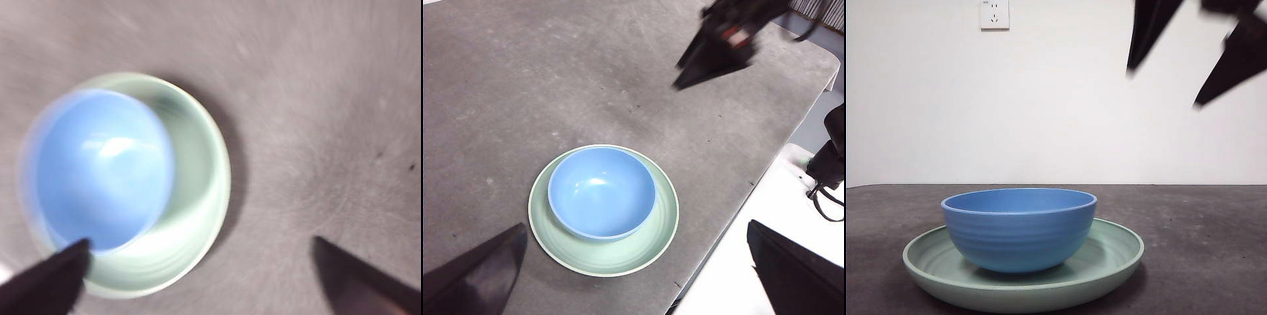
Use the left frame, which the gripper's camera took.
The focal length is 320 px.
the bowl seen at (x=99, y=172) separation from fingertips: 21 cm
